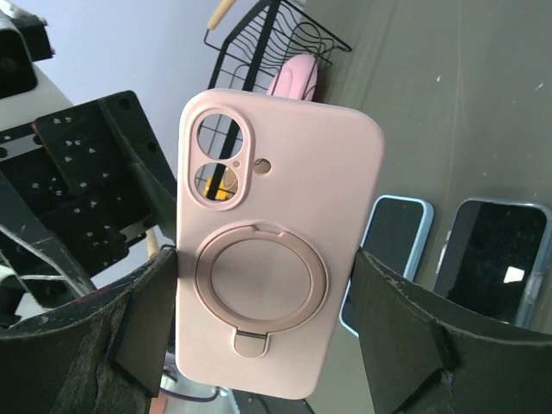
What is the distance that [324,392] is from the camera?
381 millimetres

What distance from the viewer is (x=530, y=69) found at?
279 mm

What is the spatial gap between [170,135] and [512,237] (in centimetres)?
73.5

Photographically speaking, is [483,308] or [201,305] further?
[483,308]

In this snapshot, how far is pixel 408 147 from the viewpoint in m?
0.38

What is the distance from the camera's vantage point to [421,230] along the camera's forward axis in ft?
1.04

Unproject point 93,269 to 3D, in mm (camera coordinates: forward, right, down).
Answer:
(216, -118, 40)

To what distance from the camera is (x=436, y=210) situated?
320 millimetres

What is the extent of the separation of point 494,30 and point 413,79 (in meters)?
0.10

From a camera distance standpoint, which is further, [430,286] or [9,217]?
[430,286]

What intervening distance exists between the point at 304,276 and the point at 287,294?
11 mm

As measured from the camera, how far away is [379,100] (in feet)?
1.48

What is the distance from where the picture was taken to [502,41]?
31.0 cm

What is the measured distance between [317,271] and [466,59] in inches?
12.68

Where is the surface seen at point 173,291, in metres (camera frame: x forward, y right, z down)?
(0.129, -0.039, 0.033)

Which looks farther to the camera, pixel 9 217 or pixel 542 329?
pixel 542 329

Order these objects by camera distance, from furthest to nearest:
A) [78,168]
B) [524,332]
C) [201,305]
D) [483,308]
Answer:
[483,308]
[78,168]
[201,305]
[524,332]

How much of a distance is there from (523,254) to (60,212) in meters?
0.31

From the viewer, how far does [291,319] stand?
143 millimetres

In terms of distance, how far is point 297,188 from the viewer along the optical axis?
0.13 metres

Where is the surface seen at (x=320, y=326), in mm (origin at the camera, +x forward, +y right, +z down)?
(148, 20, 52)

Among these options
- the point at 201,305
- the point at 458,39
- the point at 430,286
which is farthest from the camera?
the point at 458,39
